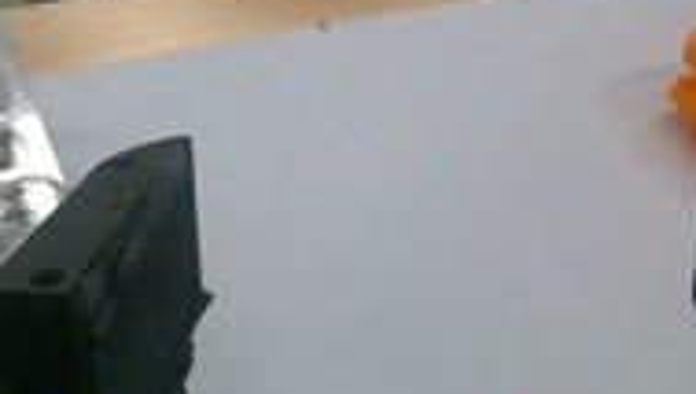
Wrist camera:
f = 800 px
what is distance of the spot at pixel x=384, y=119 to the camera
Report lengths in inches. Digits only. 14.4
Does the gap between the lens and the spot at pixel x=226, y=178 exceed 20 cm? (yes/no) Yes.
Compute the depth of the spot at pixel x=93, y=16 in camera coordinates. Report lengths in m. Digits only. 0.450
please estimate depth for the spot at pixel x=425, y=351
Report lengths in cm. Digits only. 27.2
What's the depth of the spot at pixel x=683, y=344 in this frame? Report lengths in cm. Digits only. 28.3
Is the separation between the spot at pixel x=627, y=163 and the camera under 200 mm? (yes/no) No.
